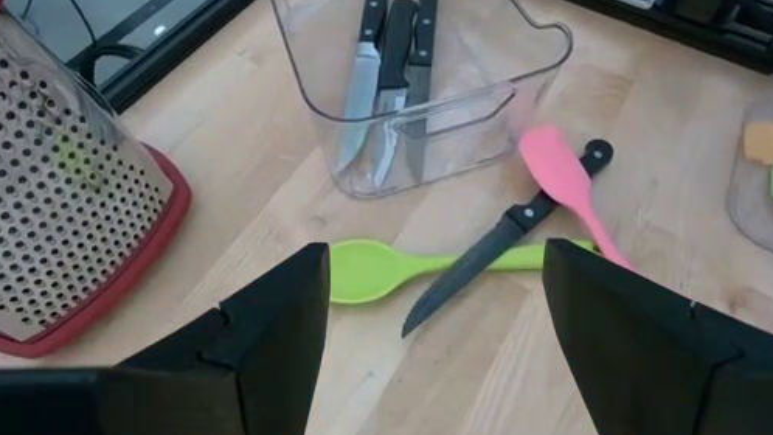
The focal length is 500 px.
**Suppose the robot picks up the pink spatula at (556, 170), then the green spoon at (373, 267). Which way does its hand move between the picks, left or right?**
left

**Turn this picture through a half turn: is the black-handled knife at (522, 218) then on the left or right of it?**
left

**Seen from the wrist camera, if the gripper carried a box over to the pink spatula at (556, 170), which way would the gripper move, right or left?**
right

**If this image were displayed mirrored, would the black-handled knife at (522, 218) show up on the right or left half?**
left

